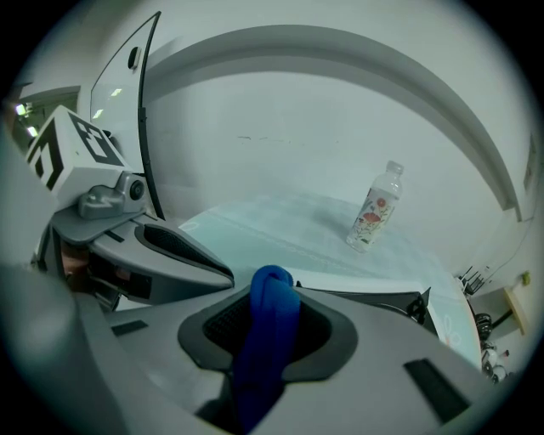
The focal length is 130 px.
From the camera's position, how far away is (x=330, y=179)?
1.936 feet

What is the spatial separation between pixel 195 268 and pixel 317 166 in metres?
0.640

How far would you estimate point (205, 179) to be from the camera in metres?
0.746

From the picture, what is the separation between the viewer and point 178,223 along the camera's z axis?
103.3cm

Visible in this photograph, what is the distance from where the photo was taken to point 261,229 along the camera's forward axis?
347mm

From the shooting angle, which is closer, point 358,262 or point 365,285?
point 365,285

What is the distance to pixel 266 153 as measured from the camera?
1.955ft

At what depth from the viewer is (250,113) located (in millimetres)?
507

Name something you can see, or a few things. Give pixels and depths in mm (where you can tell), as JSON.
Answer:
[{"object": "blue cloth", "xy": [269, 328]}, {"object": "stove", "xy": [379, 297], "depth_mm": 113}, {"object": "clear plastic water bottle", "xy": [376, 208]}]

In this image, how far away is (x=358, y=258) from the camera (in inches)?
11.18

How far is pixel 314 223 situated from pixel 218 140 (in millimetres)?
654

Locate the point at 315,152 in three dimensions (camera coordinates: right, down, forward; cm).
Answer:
(20.6, -32.6, 54.3)

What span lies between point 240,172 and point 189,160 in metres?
0.377

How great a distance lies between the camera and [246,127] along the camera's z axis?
545 millimetres

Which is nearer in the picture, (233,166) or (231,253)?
(231,253)

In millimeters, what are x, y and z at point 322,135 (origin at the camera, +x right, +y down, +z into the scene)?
(229, -392, 496)

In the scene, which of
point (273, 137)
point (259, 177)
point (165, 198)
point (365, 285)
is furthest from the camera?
point (165, 198)

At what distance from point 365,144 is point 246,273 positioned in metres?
0.698
